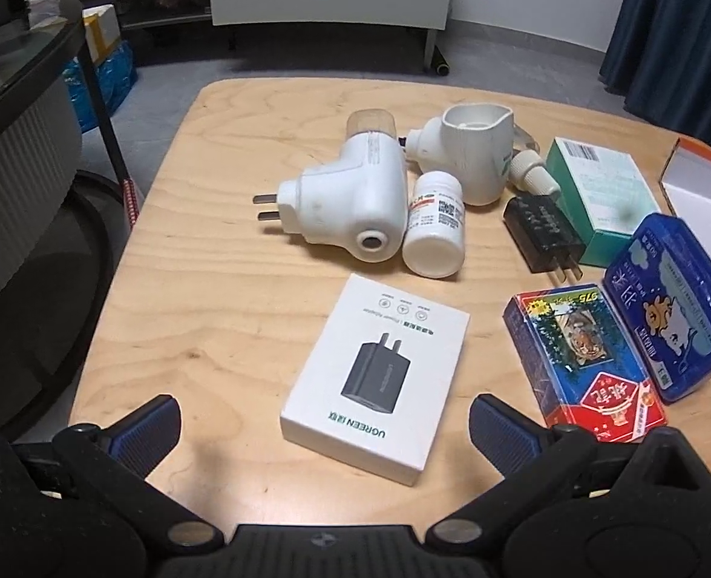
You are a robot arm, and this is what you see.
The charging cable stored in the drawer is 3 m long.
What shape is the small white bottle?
The small white bottle is roughly cylindrical.
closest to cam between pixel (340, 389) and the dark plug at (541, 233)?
pixel (340, 389)
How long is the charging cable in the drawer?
The charging cable is 3 m long.
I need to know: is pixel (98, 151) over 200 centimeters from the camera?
no
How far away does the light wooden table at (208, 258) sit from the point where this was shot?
23.4 centimeters
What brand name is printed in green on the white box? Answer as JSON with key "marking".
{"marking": "UGREEN"}
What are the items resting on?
A light wooden table
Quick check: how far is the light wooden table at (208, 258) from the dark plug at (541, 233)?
18.1 centimeters
